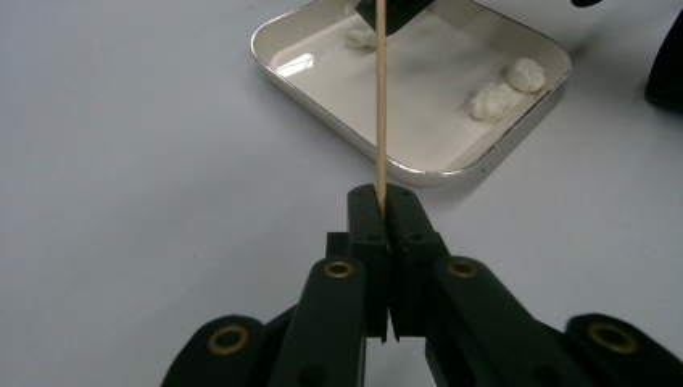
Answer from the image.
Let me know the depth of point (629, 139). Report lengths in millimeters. 197 mm
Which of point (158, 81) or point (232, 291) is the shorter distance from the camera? point (232, 291)
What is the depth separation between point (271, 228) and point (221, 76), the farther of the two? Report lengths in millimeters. 56 mm
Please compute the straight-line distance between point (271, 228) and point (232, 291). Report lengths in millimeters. 31 mm
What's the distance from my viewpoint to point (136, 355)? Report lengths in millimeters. 124 mm
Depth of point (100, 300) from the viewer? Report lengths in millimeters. 135 mm
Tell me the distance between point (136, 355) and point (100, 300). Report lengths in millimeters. 28 mm
